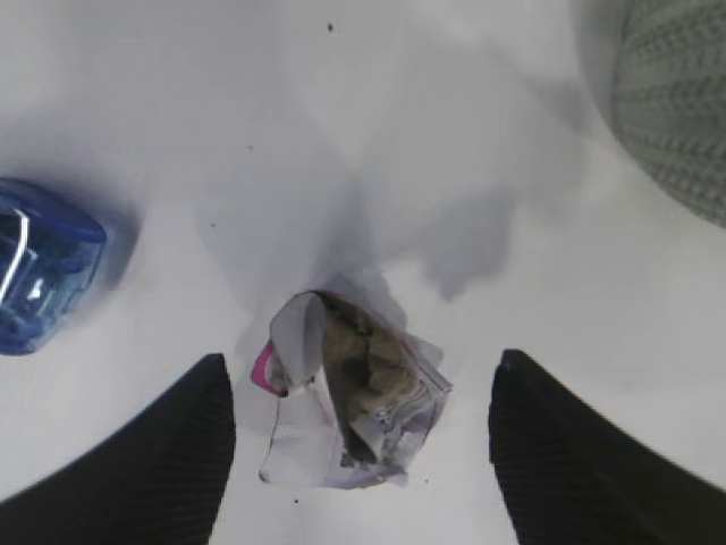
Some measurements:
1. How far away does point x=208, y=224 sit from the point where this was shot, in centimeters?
14.6 centimeters
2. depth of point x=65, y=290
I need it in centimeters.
13.3 centimeters
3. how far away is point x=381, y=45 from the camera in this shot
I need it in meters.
0.144 meters
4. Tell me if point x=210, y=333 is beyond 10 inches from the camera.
No
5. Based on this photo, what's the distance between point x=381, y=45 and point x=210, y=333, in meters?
0.088 meters
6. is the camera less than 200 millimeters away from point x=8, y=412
Yes
